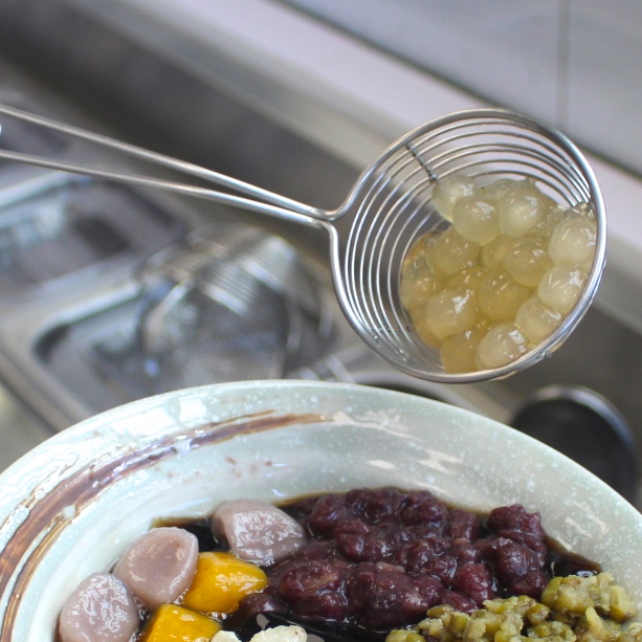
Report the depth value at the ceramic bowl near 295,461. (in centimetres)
Its depth is about 43.4 centimetres.
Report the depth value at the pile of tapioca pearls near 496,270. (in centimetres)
Its depth is about 42.6 centimetres.
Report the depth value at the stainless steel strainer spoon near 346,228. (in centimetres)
Its depth is about 42.8 centimetres.
